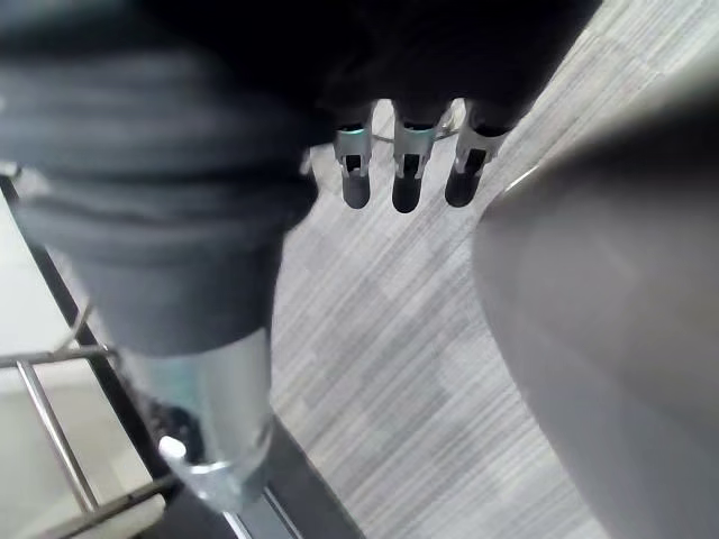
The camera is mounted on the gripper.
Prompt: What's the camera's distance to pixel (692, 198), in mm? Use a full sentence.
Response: Pixel (692, 198) sits 121 millimetres from the camera.

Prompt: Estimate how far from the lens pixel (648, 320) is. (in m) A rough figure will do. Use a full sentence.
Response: Pixel (648, 320) is at a depth of 0.13 metres.

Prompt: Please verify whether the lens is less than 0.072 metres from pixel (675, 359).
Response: no

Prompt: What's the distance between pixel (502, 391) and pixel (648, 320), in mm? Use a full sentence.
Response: As the crow flies, pixel (502, 391) to pixel (648, 320) is 500 millimetres.

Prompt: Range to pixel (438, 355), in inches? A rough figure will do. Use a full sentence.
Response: From where the picture was taken, pixel (438, 355) is about 25 inches away.

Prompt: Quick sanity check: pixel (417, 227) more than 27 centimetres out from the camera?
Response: yes

